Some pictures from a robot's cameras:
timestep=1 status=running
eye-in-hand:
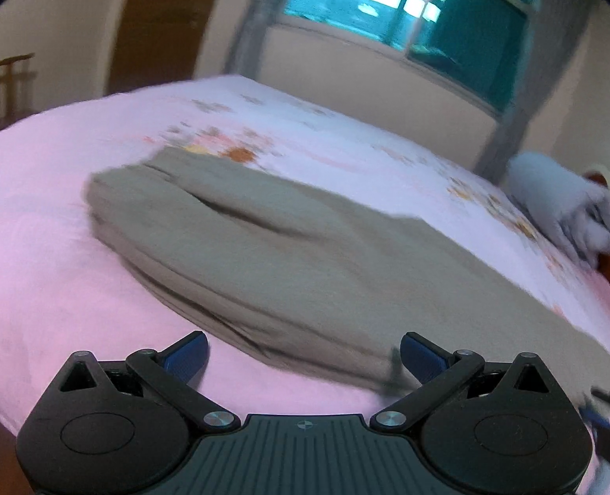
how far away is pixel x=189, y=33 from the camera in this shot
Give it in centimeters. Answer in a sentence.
It's roughly 144.1 cm from the lens.
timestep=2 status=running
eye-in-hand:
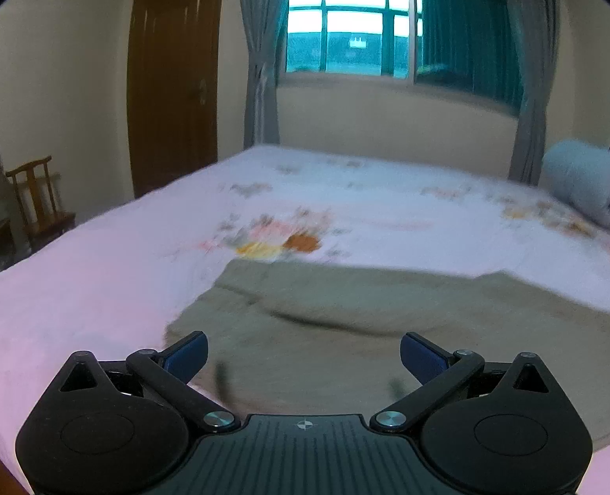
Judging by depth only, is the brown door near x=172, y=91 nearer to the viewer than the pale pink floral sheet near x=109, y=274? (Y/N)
N
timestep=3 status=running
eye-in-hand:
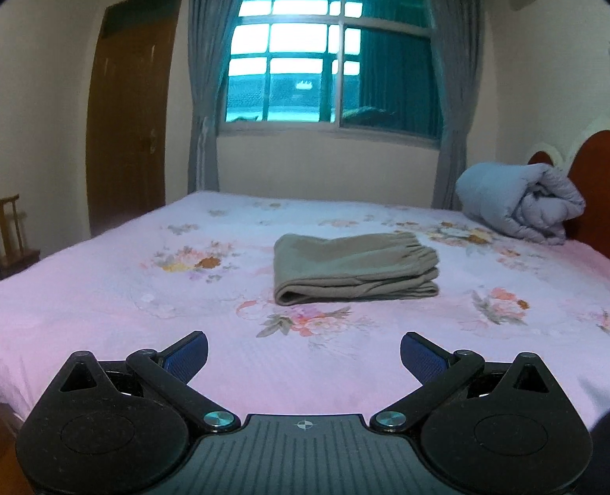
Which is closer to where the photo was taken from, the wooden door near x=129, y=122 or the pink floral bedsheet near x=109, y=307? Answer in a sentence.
The pink floral bedsheet is the nearer one.
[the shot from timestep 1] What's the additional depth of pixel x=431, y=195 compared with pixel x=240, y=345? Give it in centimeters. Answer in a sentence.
That's about 41.8 cm.
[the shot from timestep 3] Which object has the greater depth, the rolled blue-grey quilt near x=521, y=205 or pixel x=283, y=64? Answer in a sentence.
That's pixel x=283, y=64.
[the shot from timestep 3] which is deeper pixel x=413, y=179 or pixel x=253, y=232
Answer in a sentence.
Pixel x=413, y=179 is more distant.
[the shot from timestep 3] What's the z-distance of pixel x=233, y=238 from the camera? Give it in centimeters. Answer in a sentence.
The camera is 77.6 cm from pixel x=233, y=238.
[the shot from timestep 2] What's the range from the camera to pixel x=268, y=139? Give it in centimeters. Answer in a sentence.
It's roughly 166.4 cm from the lens.
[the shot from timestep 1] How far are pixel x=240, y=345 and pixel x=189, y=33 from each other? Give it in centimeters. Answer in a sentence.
I get 207.5 cm.
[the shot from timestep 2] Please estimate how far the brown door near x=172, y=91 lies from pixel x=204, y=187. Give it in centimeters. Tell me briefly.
Around 157.6 cm, point to point.
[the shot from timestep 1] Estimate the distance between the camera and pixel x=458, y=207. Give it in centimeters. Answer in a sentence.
That's 59.0 cm.
